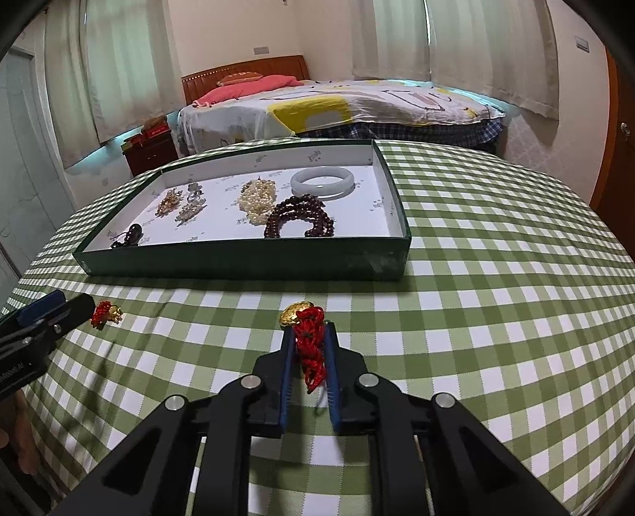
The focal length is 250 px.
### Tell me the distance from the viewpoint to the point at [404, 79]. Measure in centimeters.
140.0cm

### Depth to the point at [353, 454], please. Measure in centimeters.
8.2cm

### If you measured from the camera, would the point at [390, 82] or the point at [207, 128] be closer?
the point at [207, 128]

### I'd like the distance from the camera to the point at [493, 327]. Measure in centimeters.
12.0cm

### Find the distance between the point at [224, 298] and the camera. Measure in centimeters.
15.9cm

